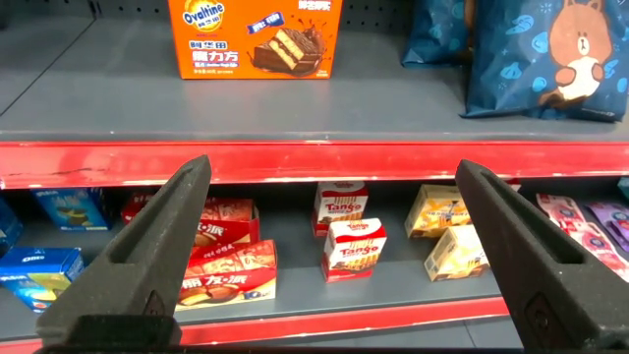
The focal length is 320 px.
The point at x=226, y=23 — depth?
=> 308 millimeters
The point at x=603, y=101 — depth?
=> 334 millimeters
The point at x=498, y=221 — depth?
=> 96 millimeters
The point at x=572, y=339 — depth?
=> 68 millimeters
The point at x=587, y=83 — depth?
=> 321 millimeters
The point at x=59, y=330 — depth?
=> 59 millimeters
